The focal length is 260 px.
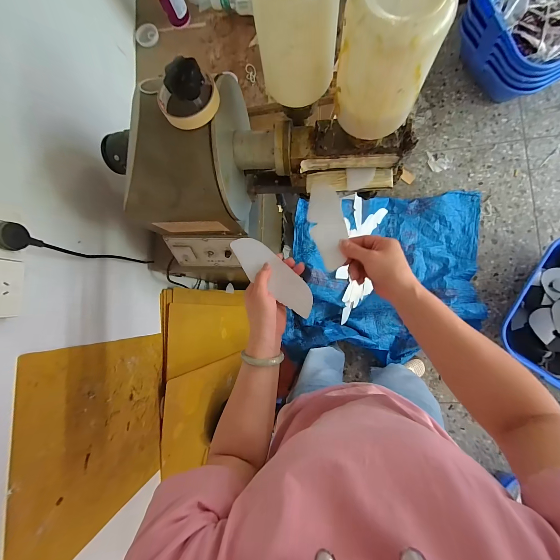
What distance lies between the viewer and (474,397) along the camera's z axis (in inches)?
12.64

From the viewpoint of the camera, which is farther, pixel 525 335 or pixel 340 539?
pixel 525 335

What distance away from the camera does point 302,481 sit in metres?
0.221

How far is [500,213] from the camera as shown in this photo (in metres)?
1.262

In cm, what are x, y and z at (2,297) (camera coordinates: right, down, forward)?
(-41.0, 2.6, 38.1)

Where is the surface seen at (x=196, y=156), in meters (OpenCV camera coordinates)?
(-0.123, -0.181, 0.379)

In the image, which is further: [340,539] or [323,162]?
[323,162]

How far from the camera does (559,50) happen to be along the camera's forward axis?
112.9cm

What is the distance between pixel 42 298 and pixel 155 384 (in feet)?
1.384

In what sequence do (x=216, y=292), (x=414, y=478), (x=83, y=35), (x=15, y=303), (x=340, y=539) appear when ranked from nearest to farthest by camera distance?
1. (x=340, y=539)
2. (x=414, y=478)
3. (x=15, y=303)
4. (x=83, y=35)
5. (x=216, y=292)

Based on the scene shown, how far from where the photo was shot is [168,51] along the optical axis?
79.6 centimetres

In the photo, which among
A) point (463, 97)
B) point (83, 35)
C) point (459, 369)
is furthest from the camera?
point (463, 97)

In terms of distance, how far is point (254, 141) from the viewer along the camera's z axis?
44.2 centimetres

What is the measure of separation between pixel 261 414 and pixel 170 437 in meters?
0.600

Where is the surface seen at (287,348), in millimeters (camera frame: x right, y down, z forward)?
(33, 306, 1156)

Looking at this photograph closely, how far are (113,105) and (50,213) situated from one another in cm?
44.6

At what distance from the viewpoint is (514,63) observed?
1063 millimetres

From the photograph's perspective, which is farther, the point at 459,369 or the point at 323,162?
the point at 323,162

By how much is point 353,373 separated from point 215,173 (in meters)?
1.209

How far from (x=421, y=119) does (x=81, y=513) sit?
1912 millimetres

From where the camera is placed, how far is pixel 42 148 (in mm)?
495

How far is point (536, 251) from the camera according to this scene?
122.4 cm

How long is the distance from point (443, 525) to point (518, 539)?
4.1cm
